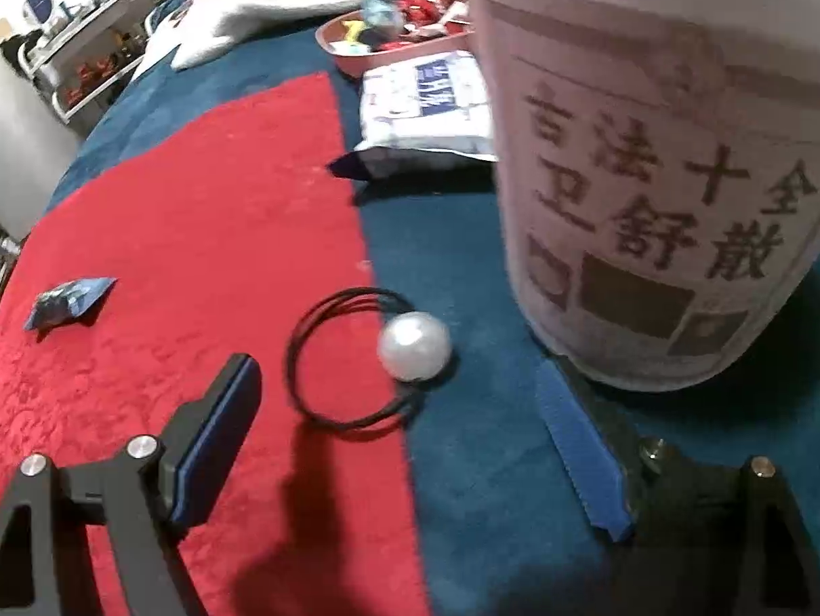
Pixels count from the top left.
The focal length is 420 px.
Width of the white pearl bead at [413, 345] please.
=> 1.0 inches
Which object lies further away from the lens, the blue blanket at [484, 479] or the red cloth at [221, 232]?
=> the red cloth
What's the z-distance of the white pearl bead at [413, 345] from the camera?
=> 5.6 inches
